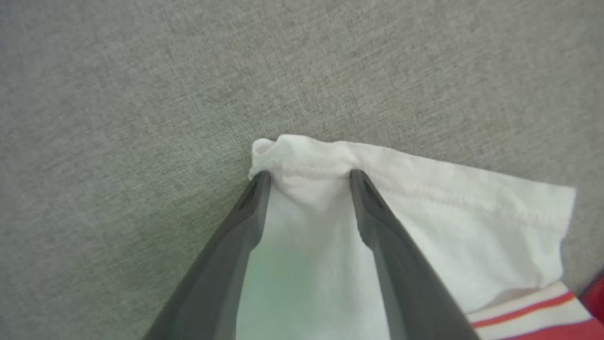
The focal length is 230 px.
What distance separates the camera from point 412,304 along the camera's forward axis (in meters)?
0.057

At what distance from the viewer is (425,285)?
0.059m

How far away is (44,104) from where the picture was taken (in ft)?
0.292

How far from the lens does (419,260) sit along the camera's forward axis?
6.4 centimetres

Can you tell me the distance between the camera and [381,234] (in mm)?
75

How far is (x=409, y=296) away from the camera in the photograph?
5.8cm

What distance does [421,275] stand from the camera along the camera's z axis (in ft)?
0.202

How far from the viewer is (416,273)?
62 millimetres
